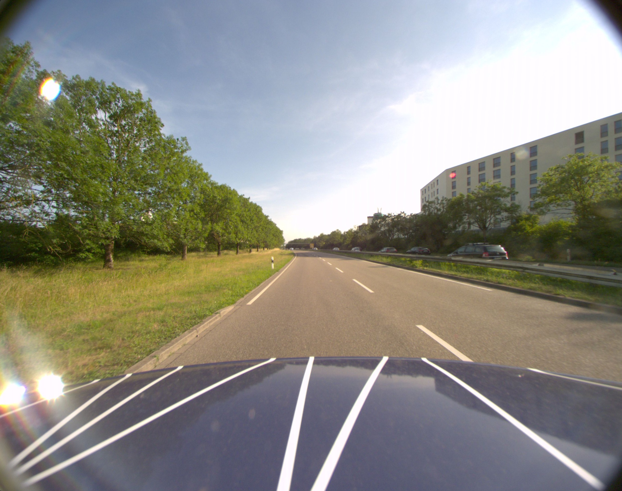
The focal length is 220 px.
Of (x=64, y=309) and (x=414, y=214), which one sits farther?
(x=414, y=214)

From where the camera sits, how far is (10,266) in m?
16.1

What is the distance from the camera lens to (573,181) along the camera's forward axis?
1763 centimetres

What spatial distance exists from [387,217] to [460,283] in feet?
174

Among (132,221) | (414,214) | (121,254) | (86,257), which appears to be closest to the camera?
(132,221)

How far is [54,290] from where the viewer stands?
24.4 ft

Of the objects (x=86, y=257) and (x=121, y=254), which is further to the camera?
(x=121, y=254)

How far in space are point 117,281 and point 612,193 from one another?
35.4 m

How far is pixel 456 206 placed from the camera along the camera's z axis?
101ft

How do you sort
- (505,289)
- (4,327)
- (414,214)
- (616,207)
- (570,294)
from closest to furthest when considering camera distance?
(4,327)
(570,294)
(505,289)
(616,207)
(414,214)

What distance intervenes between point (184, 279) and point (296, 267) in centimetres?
883

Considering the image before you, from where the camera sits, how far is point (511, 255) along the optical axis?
1319 cm

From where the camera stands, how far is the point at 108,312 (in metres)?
6.05

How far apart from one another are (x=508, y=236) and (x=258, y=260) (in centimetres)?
3049

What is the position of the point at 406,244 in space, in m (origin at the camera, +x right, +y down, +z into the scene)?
(22.95, -0.88, 53.12)

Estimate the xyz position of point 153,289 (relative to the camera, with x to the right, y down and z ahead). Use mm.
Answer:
(-6943, 1788, 9539)

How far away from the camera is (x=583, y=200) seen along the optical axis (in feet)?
60.0

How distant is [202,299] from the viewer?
7.00 metres

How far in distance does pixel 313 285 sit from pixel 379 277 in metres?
3.81

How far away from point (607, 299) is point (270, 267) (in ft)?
54.3

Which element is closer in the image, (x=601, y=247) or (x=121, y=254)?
(x=601, y=247)

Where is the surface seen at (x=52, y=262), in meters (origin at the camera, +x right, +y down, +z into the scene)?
(-20.48, 1.15, 17.20)

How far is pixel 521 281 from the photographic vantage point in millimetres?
7982
